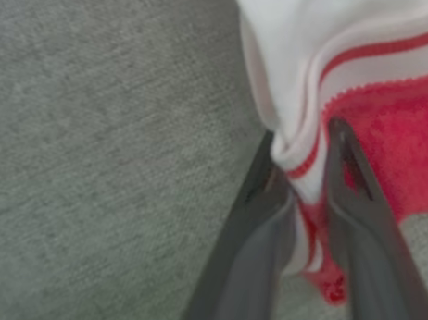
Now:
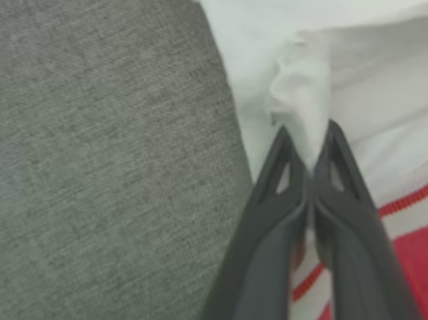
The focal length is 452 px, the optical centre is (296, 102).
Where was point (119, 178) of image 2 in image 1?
[150, 252]
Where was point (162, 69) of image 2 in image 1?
[198, 129]
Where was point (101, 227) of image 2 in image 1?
[130, 306]
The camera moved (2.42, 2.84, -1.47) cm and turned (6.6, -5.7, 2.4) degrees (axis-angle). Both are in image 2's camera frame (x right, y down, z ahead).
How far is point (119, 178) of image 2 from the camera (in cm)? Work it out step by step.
Match in image 1: (150, 252)
Lens distortion: small
Corrected for the turn = (150, 252) rotated by (-6.6, 5.7, -2.4) degrees = (200, 313)
Shift in y = 313 - 178 = 135 px
Pixels from centre = 313 - 102 = 211 px
Depth = (focal length * move down - pixels from centre * move ahead) / shift = (452 * 2.84 - 211 * (-1.47)) / 135 = (1283.68 - (-310.17)) / 135 = 1593.85 / 135 = 11.8 cm
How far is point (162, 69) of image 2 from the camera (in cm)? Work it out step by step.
Match in image 1: (198, 129)
Lens distortion: small
Corrected for the turn = (198, 129) rotated by (-6.6, 5.7, -2.4) degrees = (246, 184)
Shift in y = 184 - 69 = 115 px
Pixels from centre = 184 - 102 = 82 px
Depth = (focal length * move down - pixels from centre * move ahead) / shift = (452 * 2.84 - 82 * (-1.47)) / 115 = (1283.68 - (-120.54)) / 115 = 1404.22 / 115 = 12.2 cm
